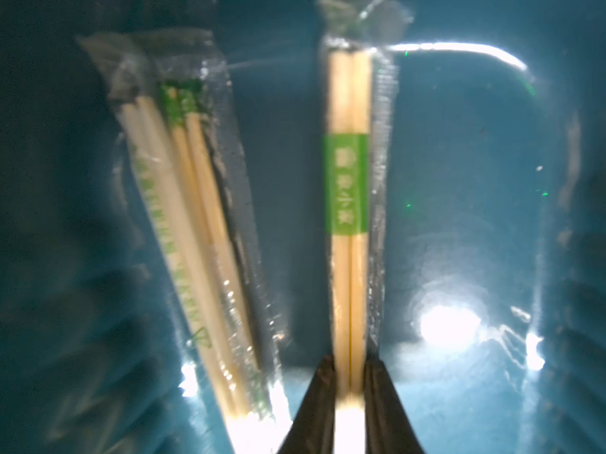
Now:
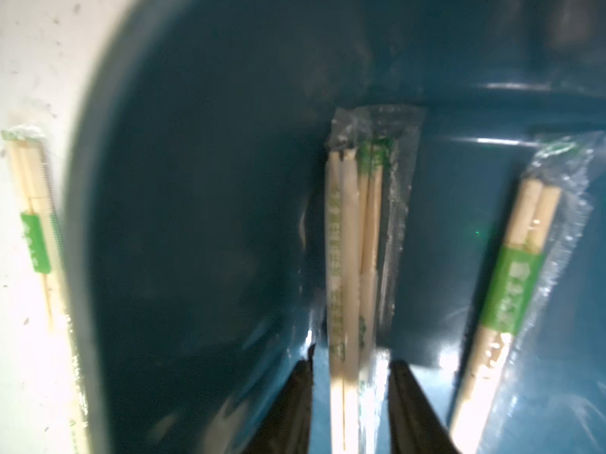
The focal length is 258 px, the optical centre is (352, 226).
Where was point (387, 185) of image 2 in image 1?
[211, 138]
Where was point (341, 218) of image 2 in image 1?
[154, 181]
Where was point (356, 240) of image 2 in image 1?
[187, 207]
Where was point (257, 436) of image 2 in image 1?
on the gripper
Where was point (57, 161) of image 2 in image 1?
out of view
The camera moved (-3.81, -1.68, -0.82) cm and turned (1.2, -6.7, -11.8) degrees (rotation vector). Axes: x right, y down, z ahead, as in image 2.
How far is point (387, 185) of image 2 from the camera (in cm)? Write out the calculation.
In image 1: (211, 138)
Lens distortion: small
Corrected for the turn = (211, 138) rotated by (-1.2, 6.7, 11.8) degrees = (267, 126)
Parallax in x = 267 - 387 = -120 px
Pixels from centre = 267 - 352 = -85 px
Depth = (focal length * move right - pixels from centre * move ahead) / parallax = (258 * (-3.81) - (-85) * (-0.82)) / (-120) = (-982.98 - 69.7) / (-120) = -1052.68 / (-120) = 8.8 cm
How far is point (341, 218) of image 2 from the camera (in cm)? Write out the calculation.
In image 1: (154, 181)
Lens distortion: small
Corrected for the turn = (154, 181) rotated by (-1.2, 6.7, 11.8) degrees = (210, 156)
Parallax in x = 210 - 341 = -131 px
Pixels from centre = 210 - 352 = -142 px
Depth = (focal length * move right - pixels from centre * move ahead) / parallax = (258 * (-3.81) - (-142) * (-0.82)) / (-131) = (-982.98 - 116.44) / (-131) = -1099.42 / (-131) = 8.4 cm
